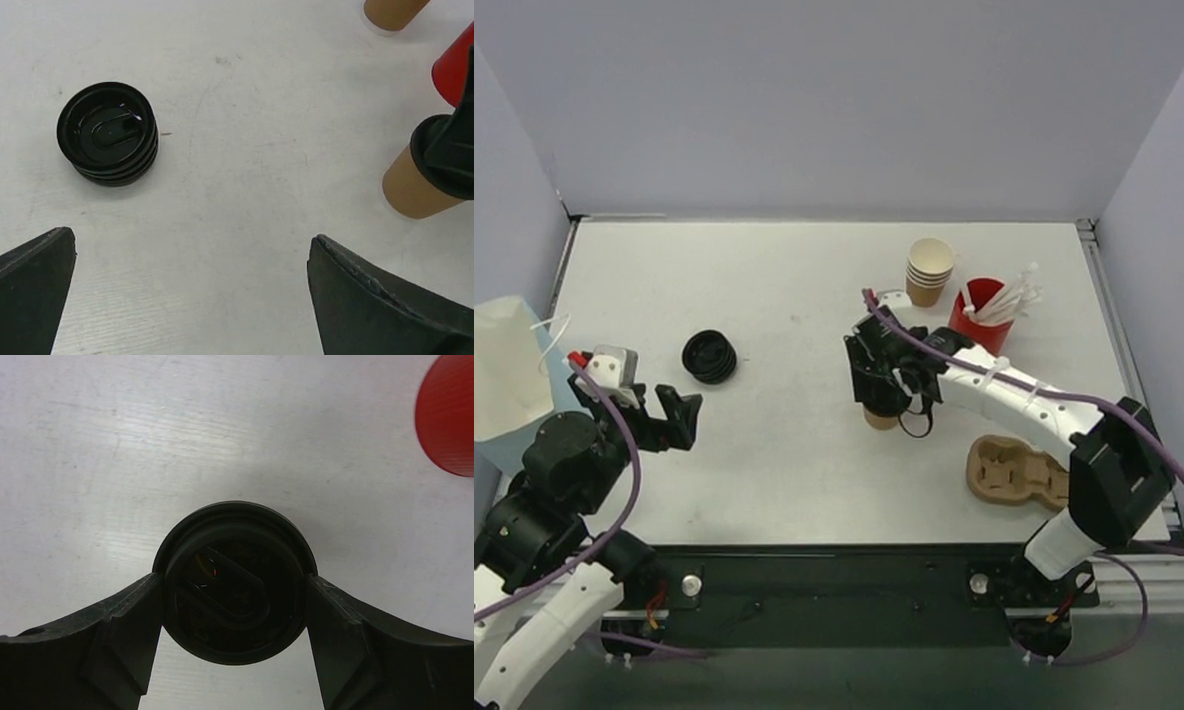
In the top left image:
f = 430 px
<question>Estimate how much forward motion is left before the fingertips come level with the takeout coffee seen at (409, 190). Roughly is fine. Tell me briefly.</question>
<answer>Something like 194mm.</answer>
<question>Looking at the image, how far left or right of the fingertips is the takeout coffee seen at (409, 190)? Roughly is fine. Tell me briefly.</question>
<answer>Just about 208mm right.</answer>
